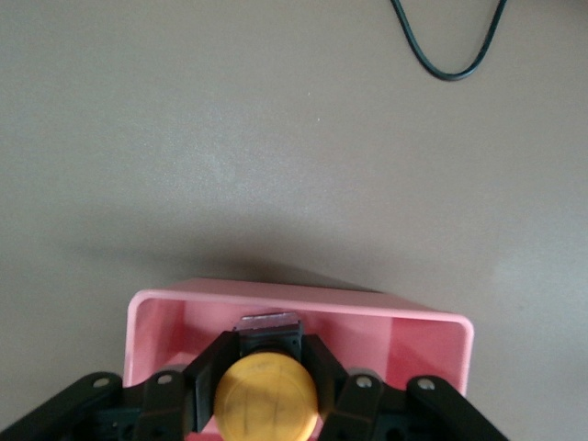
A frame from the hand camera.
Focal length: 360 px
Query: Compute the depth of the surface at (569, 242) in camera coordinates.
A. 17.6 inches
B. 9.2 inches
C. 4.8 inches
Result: B
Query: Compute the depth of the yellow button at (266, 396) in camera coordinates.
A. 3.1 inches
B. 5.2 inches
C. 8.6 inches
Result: B
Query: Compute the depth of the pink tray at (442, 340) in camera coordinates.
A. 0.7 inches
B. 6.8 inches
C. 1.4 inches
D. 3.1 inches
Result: B
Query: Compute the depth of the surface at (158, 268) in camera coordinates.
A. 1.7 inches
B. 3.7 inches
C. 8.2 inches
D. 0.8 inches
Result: C
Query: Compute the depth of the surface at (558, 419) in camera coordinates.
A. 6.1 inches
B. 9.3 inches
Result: B
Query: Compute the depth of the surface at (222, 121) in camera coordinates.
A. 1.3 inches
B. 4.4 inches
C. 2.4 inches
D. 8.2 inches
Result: D
